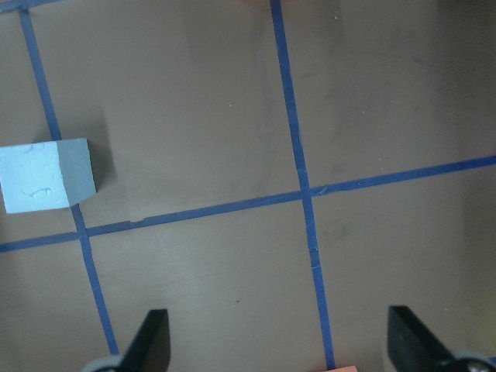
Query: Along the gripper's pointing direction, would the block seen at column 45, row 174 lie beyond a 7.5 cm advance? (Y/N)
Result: Y
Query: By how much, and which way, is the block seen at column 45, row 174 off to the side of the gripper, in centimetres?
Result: 19.4 to the left
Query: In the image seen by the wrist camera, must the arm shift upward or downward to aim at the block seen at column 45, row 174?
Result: up
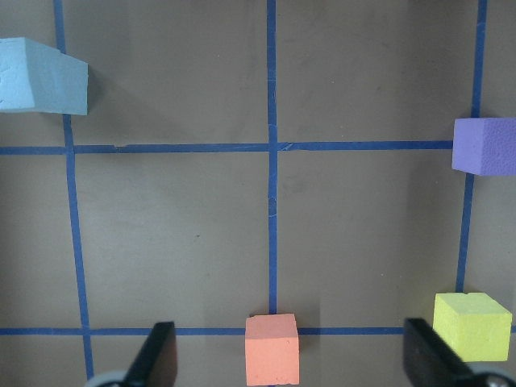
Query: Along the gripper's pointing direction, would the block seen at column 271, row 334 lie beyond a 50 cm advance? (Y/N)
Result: N
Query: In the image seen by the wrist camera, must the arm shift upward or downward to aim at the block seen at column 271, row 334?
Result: down
